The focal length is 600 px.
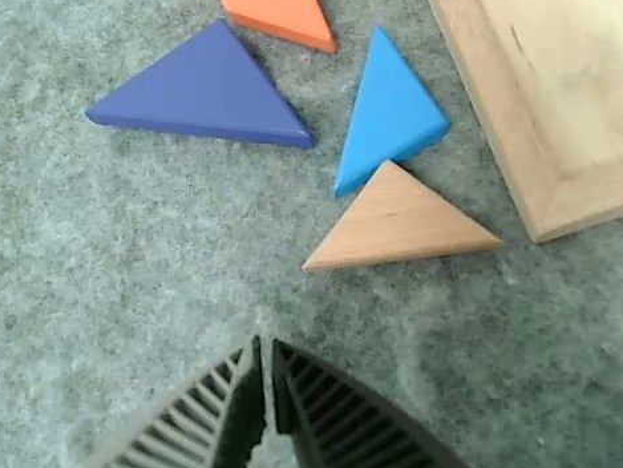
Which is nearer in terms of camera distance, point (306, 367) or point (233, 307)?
point (306, 367)

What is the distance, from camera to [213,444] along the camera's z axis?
0.093m

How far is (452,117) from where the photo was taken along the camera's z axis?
159 mm

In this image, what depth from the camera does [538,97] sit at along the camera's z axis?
0.149 metres

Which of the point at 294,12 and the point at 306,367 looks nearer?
the point at 306,367

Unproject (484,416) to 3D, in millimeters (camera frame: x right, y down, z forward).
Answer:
(40, 43, 141)

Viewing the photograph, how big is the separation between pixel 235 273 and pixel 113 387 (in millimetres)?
44

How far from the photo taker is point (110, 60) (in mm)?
179

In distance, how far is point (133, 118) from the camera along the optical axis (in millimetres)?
165

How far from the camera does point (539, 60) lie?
0.494 ft

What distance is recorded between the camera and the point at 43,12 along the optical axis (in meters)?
0.187

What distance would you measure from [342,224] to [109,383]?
2.90 inches

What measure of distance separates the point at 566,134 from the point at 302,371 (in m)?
0.085

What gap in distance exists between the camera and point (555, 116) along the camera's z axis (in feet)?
0.483

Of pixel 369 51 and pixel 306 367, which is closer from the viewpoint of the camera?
pixel 306 367

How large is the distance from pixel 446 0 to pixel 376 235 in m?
0.063

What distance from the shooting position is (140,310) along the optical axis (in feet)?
0.524

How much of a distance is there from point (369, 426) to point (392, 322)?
5.3 centimetres

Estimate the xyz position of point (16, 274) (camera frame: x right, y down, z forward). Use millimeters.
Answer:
(-82, 11, 167)

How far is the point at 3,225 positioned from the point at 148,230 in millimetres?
43

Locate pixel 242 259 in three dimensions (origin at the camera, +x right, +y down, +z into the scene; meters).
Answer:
(-0.018, 0.007, 0.159)
